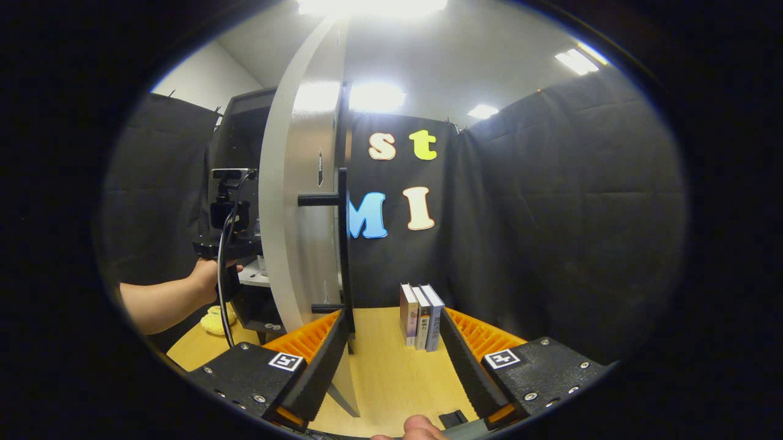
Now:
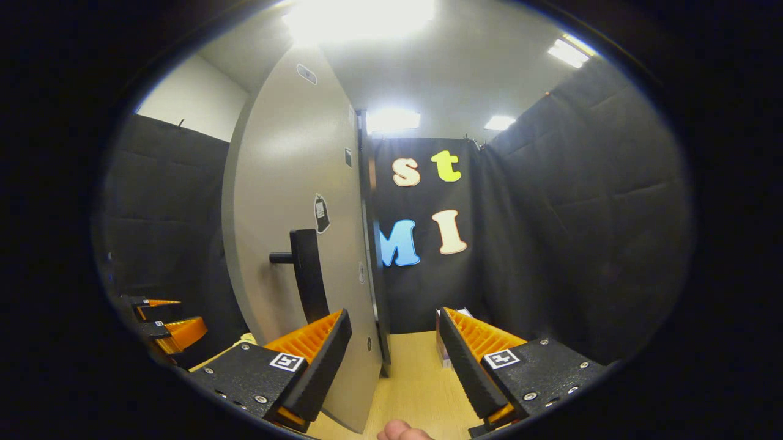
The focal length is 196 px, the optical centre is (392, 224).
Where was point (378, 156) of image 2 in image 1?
[356, 128]
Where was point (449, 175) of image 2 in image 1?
[425, 154]
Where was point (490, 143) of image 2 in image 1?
[471, 129]
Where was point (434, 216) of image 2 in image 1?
[405, 192]
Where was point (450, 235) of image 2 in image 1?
[419, 212]
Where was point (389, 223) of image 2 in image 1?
[360, 195]
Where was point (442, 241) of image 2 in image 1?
[411, 217]
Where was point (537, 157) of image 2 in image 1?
[515, 147]
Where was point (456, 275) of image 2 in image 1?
[422, 252]
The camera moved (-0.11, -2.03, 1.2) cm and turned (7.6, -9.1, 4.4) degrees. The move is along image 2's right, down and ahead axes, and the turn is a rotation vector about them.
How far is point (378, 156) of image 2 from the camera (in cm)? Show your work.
Same point in image 1: (356, 128)
Lens distortion: too large to triangulate
Depth by eye ~ 124.2 cm
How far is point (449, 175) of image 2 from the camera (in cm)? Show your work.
Same point in image 1: (425, 154)
Lens distortion: too large to triangulate
Depth by eye ~ 119.3 cm
